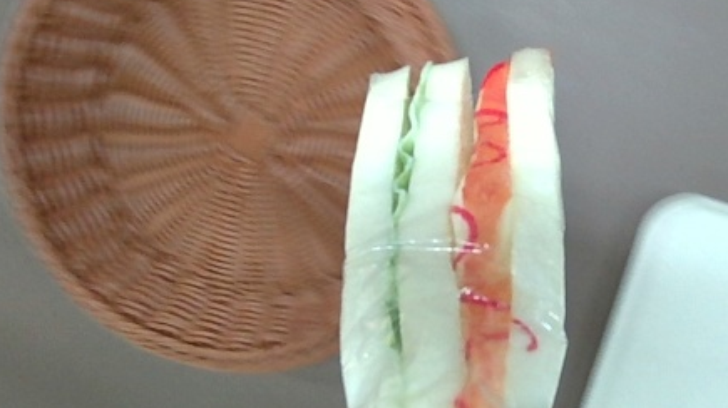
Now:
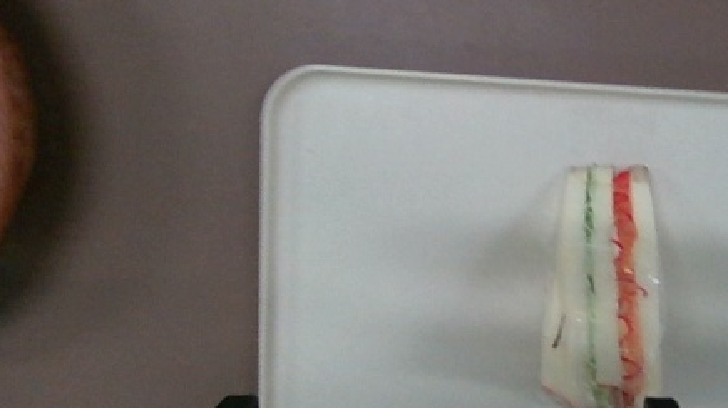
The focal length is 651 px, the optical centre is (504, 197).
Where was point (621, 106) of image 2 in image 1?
out of view
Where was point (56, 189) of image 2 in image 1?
hidden
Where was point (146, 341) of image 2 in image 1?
hidden
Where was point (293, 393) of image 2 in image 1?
out of view
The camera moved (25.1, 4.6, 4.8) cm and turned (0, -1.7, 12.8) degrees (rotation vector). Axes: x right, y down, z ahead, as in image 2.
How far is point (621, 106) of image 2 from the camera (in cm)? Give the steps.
Same point in image 1: out of view, so can't triangulate
Depth by eye: about 38.2 cm
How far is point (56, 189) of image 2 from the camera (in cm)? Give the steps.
Same point in image 1: hidden, so can't triangulate
Depth by eye: about 40.0 cm
